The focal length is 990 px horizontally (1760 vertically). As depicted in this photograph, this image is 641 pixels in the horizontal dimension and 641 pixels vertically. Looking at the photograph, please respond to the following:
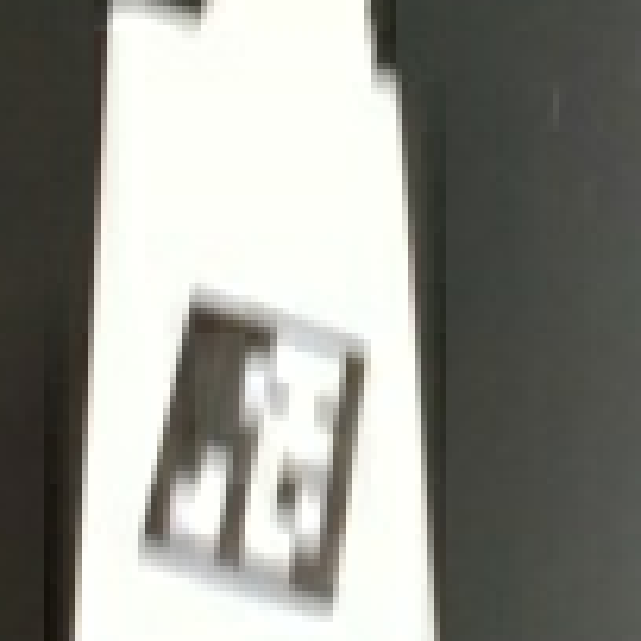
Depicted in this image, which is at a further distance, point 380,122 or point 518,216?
point 518,216

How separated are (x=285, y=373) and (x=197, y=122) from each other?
0.88 inches

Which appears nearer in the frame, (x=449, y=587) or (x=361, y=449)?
(x=361, y=449)

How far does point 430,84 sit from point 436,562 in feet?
0.16

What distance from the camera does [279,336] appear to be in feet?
0.35

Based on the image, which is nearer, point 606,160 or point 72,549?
point 72,549

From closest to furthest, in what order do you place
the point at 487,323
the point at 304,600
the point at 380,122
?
the point at 304,600 < the point at 380,122 < the point at 487,323

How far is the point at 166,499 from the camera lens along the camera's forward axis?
0.10 m

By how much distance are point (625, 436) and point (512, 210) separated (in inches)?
1.05

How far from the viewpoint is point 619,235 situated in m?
0.15

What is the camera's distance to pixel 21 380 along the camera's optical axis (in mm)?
144

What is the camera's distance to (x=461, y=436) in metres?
0.14

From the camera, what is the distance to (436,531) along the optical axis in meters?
0.14

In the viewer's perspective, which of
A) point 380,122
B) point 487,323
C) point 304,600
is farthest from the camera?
point 487,323

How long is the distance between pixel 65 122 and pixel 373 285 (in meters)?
0.07

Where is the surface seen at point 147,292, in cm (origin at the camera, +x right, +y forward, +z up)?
(-1.9, 11.0, 0.2)

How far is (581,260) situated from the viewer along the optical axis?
15.1 cm

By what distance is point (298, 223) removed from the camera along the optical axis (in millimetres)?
114

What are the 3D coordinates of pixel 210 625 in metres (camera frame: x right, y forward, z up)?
(-0.011, 0.098, -0.017)

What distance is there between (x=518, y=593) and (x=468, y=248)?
0.03 meters

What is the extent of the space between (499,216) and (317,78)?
4.4cm

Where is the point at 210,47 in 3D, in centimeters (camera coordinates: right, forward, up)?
(-1.3, 12.2, 1.9)

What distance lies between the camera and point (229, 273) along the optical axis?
111 mm
